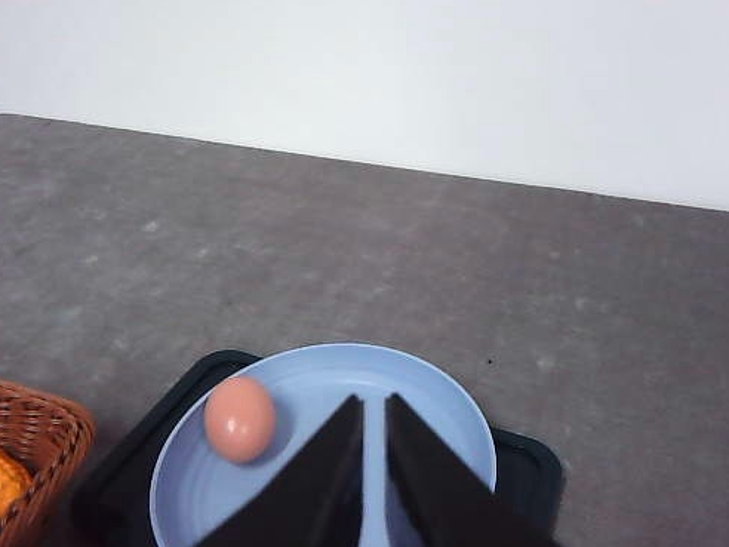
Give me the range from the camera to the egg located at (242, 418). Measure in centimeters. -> 41.3 centimeters
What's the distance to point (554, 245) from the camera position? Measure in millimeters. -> 639 millimeters
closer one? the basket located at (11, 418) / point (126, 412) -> The basket located at (11, 418)
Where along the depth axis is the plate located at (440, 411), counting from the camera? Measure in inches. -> 17.3 inches
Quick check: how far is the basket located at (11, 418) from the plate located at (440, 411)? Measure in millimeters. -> 264 millimeters
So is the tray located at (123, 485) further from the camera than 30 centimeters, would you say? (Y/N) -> Y
